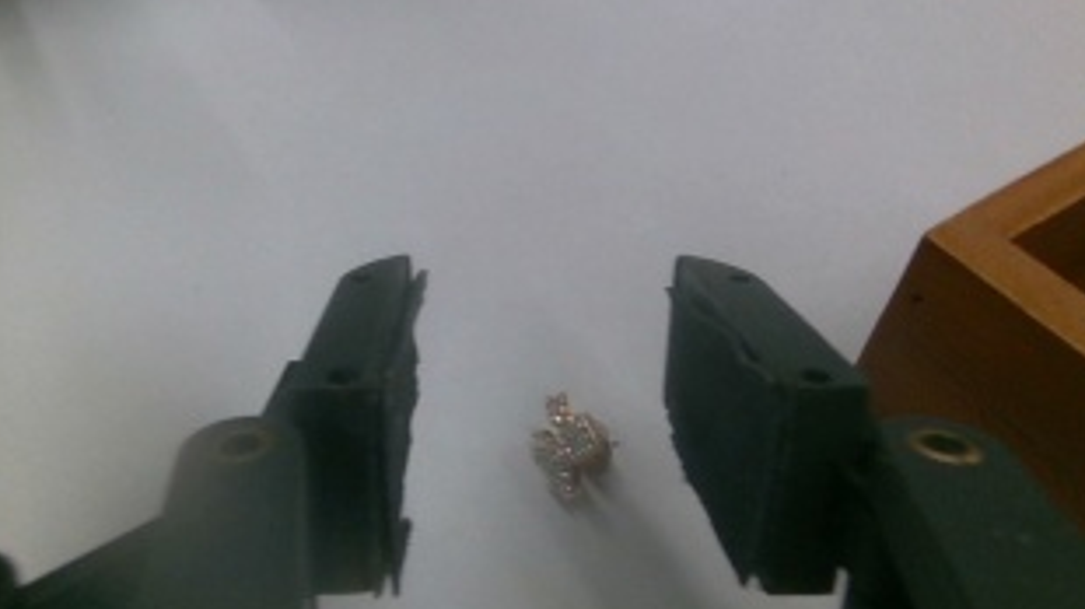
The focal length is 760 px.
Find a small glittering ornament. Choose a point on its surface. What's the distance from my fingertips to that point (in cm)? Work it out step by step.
Where the fingertips would meet: at (535, 313), depth ≈ 11.2 cm
Small glittering ornament: at (568, 446), depth ≈ 13.6 cm
Ahead = object depth − fingertip depth = 13.6 − 11.2 = 2.4 cm
Right of the fingertips ≈ 0.8 cm
Down from the fingertips ≈ 2.5 cm
Total distance = √(ahead² + right² + down²) = √(2.4² + 0.8² + 2.5²) = 3.6 cm
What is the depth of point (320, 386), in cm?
7.2
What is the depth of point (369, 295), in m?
0.09
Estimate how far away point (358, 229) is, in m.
0.18
